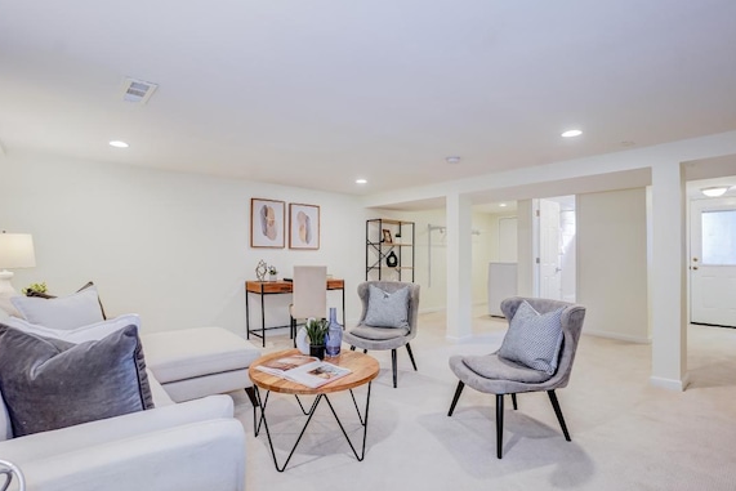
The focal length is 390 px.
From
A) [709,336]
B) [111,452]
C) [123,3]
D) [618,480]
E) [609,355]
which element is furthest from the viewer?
[709,336]

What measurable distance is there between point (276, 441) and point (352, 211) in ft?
14.1

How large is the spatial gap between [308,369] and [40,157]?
11.5 feet

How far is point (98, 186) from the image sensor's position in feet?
13.1

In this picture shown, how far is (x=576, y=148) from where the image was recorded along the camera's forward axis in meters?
3.56

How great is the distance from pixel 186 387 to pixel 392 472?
1462mm

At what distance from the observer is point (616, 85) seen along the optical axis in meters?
2.27

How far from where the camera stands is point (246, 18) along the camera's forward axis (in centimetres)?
160

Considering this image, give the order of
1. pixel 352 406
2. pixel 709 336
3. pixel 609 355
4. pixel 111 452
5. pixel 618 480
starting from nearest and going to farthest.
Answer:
pixel 111 452
pixel 618 480
pixel 352 406
pixel 609 355
pixel 709 336

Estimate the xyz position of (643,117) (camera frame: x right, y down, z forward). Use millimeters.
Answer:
(1899, -878, 2776)

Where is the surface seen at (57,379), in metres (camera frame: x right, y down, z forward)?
(-0.98, 0.42, 1.20)

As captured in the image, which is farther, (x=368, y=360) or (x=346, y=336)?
(x=346, y=336)

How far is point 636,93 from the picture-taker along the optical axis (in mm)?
2374

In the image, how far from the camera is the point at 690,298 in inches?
250

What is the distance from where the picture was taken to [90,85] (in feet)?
7.20

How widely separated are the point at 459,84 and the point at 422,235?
204 inches

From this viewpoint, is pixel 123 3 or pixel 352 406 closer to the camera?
pixel 123 3

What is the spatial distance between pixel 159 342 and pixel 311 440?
4.63 feet

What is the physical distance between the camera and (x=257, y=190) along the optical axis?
5.15 metres

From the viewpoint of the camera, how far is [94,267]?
3.95 m

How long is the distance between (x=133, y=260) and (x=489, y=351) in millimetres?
4122

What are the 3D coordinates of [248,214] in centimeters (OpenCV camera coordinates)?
(-157, -40, 508)

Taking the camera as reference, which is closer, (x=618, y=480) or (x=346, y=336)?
(x=618, y=480)
